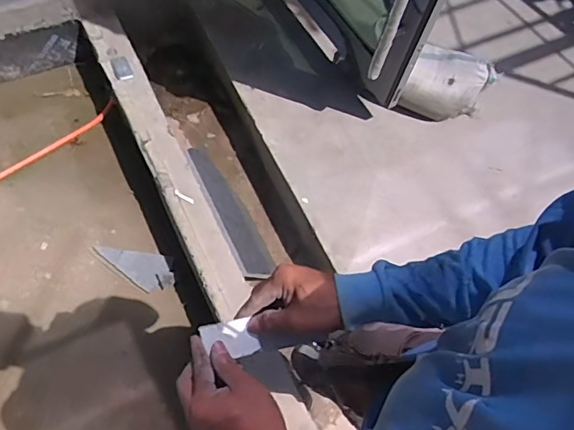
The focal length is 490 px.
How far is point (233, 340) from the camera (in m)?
0.53
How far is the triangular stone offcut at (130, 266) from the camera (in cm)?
172.5
